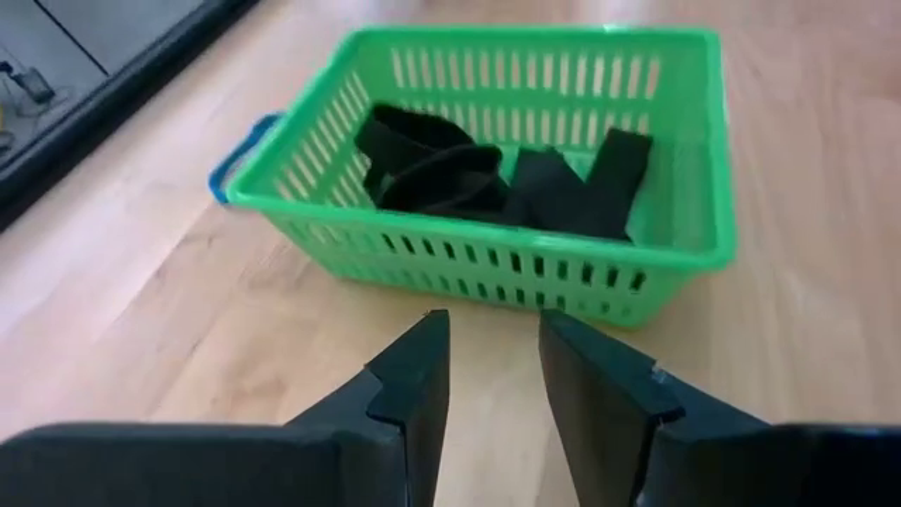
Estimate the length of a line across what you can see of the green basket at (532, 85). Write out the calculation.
Physical span ≈ 15.0 cm
Edge pixels: (244, 169), (730, 179)
Apparent span = √((730 - 244)² + (179 - 169)²) = 486 px
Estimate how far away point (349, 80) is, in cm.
19.8
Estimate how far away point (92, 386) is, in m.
0.174
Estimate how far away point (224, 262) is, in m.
0.204
